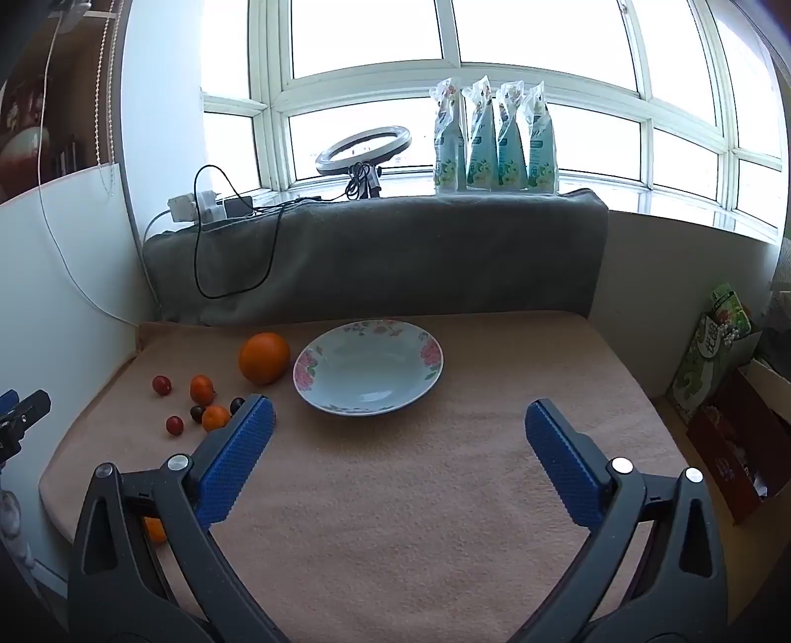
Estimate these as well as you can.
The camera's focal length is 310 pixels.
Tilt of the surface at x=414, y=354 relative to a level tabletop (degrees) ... 25°
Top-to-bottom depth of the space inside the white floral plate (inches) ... 1.0 inches
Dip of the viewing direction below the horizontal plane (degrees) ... 30°
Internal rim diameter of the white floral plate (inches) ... 6.4 inches
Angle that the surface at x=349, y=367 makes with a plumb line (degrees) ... 81°
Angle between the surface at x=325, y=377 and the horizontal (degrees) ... 23°
